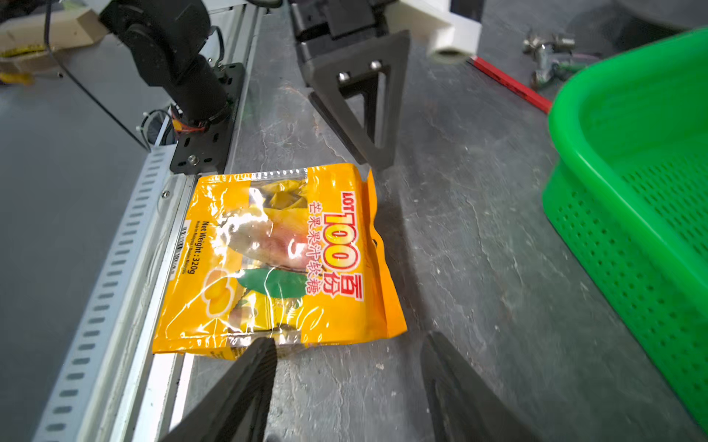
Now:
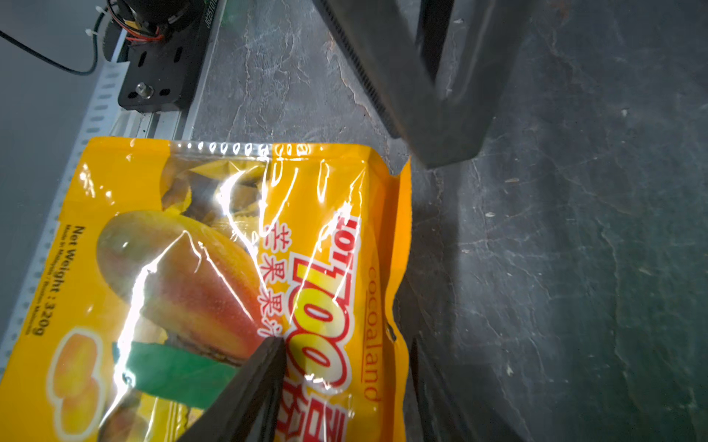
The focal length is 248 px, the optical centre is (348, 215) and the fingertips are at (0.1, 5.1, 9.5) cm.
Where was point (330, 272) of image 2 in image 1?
[343, 215]
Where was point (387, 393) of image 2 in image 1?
[374, 264]
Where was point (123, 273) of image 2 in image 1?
[234, 238]
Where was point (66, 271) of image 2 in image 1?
[202, 242]
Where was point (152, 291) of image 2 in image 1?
[251, 245]
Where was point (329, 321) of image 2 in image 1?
[345, 235]
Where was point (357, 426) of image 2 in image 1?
[367, 275]
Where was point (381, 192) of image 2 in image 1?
[359, 185]
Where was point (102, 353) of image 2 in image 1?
[230, 276]
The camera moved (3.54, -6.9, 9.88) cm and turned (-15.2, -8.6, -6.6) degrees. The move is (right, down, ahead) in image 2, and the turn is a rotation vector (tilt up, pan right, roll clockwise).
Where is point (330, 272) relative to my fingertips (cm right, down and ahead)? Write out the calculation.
Same point in image 1: (343, 215)
Lens distortion: small
With the camera's turn undone = (343, 215) rotated by (15.2, 8.6, 6.6) degrees = (385, 149)
Disparity in y = 149 − 272 = -123 px
Pixels from centre = 149 − 215 = -66 px
Depth = (focal length × move down − pixels from centre × move ahead) / disparity = (248 × (-6.9) − (-66) × 9.88) / (-123) = (-1711.2 − (-652.08)) / (-123) = -1059.12 / (-123) = 8.6 cm
Right of the camera = (x − centre x) × depth / focal length = (330 − 348) × 8.6 / 248 = -0.6 cm
Down from the camera = (y − centre y) × depth / focal length = (272 − 215) × 8.6 / 248 = 2.0 cm
From the fingertips = (right, down, depth) − fingertips = (-0.6, 2.0, 8.6) − (0.1, 5.1, 9.5) = (-0.7, -3.1, -0.9) cm
Between the fingers? no
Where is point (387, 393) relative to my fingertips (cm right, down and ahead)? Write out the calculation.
Same point in image 1: (374, 264)
Lens distortion: small
With the camera's turn undone = (374, 264) rotated by (15.2, 8.6, 6.6) degrees = (410, 203)
Disparity in y = 203 − 393 = -190 px
Pixels from centre = 203 − 215 = -12 px
Depth = (focal length × move down − pixels from centre × move ahead) / disparity = (248 × (-6.9) − (-12) × 9.88) / (-190) = (-1711.2 − (-118.56)) / (-190) = -1592.64 / (-190) = 8.4 cm
Right of the camera ≈ 1.3 cm
Down from the camera ≈ 5.6 cm
From the fingertips = (right, down, depth) − fingertips = (1.3, 5.6, 8.4) − (0.1, 5.1, 9.5) = (1.2, 0.5, -1.1) cm
Between the fingers? yes
